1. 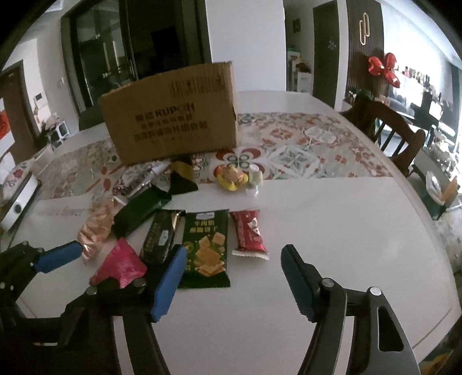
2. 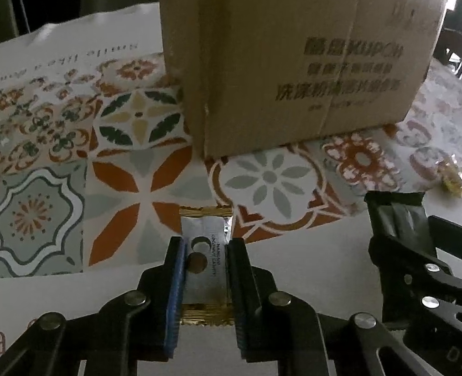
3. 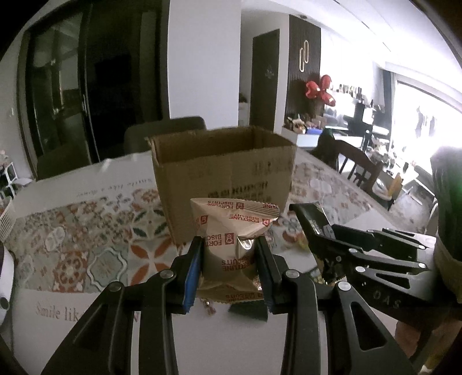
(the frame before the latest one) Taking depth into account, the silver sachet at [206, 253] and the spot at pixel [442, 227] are 148 mm apart.
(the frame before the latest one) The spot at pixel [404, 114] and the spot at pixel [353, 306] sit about 212 mm from each other.
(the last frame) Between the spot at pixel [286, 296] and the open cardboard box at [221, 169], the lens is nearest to the spot at pixel [286, 296].
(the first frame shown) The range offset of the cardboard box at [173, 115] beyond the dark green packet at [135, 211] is 40 mm.
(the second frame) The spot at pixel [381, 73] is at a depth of 192 mm.
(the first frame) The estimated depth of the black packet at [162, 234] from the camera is 178 mm.
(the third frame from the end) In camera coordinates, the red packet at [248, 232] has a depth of 165 mm.
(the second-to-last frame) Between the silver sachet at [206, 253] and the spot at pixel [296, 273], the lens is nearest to the silver sachet at [206, 253].
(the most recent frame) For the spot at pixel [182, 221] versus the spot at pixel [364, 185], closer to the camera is the spot at pixel [182, 221].
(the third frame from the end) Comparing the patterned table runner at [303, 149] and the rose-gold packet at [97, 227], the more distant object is the patterned table runner.
